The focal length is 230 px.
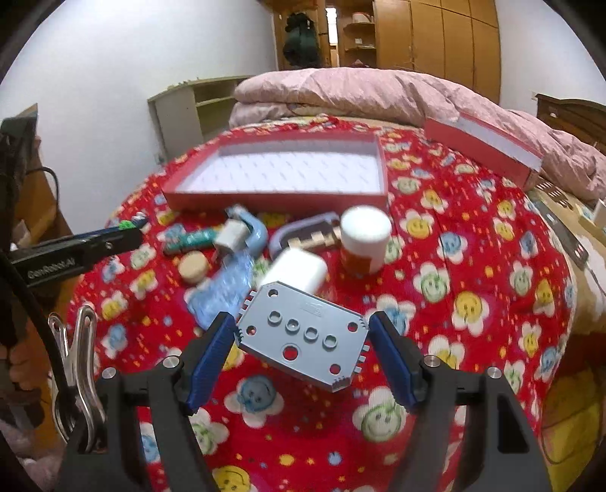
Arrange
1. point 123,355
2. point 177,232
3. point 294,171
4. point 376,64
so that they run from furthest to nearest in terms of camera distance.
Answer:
point 376,64 → point 294,171 → point 177,232 → point 123,355

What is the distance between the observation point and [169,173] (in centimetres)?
37.3

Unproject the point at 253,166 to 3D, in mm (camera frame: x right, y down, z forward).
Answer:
(-78, -135, 336)

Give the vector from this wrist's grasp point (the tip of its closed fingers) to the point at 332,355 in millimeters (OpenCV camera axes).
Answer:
(12, 11, -27)

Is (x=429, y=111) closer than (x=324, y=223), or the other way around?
(x=324, y=223)

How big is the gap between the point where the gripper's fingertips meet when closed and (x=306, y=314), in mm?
17

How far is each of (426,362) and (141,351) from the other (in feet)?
0.710

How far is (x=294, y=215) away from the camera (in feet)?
0.818

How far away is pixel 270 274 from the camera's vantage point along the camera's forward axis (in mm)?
180

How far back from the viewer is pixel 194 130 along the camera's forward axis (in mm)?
1206

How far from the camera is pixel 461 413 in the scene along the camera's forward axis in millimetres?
97

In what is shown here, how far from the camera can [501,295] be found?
14.7 centimetres

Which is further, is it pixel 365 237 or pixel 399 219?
pixel 399 219

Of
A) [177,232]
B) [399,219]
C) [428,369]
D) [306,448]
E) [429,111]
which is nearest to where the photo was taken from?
[428,369]

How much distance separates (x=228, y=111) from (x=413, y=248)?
7.080 ft

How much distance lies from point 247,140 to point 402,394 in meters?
0.409

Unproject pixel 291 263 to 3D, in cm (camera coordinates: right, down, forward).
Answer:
(-1.0, 0.8, 18.4)

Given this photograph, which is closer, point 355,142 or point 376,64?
point 355,142

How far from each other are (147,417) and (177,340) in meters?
0.075

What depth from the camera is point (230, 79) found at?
130.8cm

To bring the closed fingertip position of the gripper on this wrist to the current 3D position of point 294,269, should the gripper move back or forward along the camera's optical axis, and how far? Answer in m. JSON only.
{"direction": "forward", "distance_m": 0.051}

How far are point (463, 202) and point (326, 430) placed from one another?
0.263 m

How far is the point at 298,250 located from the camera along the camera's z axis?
19.4cm

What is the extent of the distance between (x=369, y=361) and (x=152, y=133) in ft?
5.703

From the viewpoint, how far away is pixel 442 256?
7.62 inches

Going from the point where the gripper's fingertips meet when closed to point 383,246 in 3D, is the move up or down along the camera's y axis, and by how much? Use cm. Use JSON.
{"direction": "up", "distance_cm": 4.2}

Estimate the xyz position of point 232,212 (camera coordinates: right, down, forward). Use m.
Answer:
(-0.075, -0.044, 0.237)
